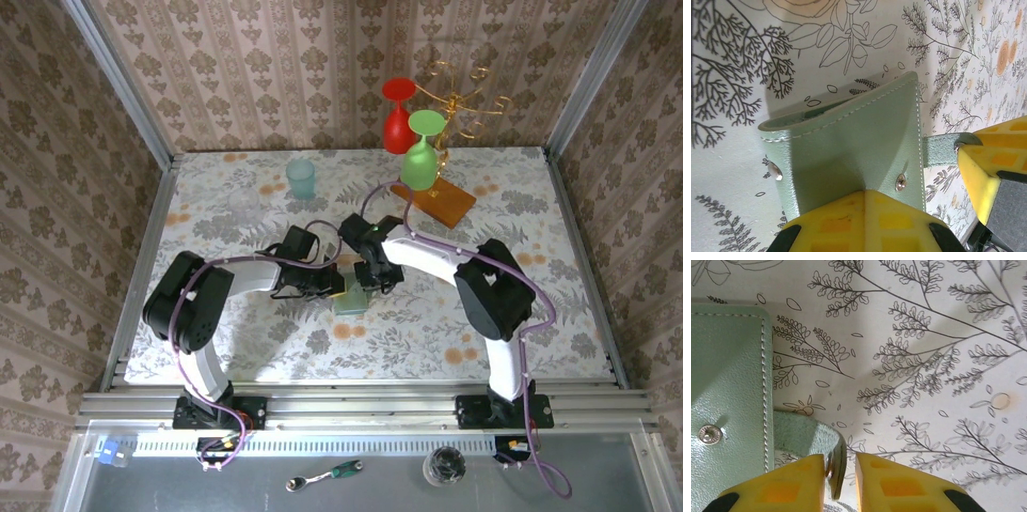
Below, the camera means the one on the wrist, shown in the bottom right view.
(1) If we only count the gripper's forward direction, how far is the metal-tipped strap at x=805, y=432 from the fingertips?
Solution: 0.025 m
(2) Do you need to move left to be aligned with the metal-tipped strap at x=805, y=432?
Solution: yep
